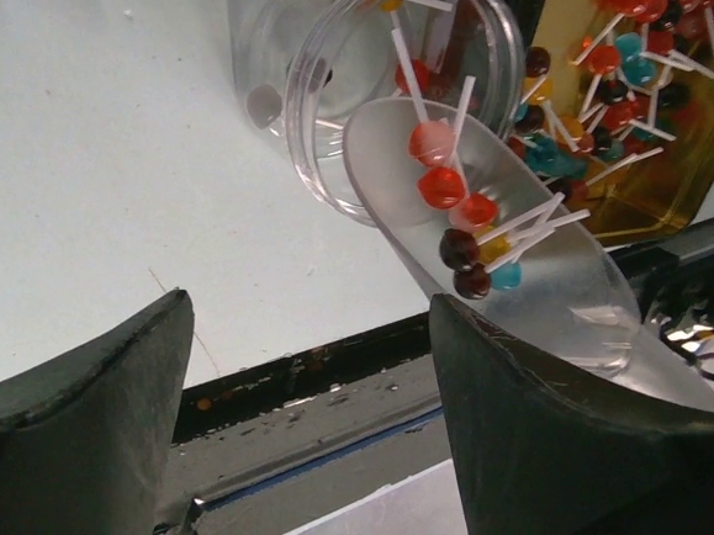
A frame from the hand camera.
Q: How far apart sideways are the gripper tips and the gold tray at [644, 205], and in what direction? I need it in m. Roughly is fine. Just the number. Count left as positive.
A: -0.20
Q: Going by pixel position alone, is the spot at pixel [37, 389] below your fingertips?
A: yes
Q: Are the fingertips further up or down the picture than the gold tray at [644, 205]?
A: down
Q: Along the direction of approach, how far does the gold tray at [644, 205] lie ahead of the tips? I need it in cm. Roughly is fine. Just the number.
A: 14
